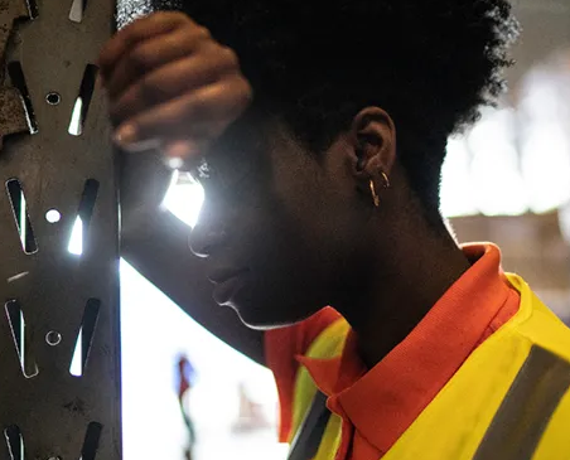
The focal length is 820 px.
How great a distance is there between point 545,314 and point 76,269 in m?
0.57

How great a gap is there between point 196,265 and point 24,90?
640 millimetres

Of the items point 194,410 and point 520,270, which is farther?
point 194,410

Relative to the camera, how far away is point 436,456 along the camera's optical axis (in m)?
0.87

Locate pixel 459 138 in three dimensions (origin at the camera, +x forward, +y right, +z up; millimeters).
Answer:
(1230, 264, 139)

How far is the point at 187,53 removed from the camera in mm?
713

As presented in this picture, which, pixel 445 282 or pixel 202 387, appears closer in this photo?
pixel 445 282

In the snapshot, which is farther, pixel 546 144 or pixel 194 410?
pixel 194 410

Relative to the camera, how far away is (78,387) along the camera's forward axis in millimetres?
715

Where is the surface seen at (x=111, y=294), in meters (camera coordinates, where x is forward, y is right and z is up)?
(0.73, -0.15, -0.06)

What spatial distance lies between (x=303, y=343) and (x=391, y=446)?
1.46 feet

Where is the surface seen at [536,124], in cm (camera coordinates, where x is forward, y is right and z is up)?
(507, 157, 66)

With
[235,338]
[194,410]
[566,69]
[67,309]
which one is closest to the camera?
[67,309]

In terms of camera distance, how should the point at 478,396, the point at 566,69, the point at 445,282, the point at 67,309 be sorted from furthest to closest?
the point at 566,69 > the point at 445,282 > the point at 478,396 > the point at 67,309

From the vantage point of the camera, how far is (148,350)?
218 inches

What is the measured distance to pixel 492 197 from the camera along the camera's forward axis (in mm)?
5765

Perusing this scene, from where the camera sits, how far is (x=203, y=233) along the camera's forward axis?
3.30ft

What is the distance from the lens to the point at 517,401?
2.84 feet

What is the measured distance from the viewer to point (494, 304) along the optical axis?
1002 millimetres

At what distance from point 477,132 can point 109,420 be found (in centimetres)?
533

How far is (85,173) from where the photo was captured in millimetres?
735

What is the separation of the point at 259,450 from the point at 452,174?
7.73ft

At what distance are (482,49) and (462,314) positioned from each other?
15.2 inches
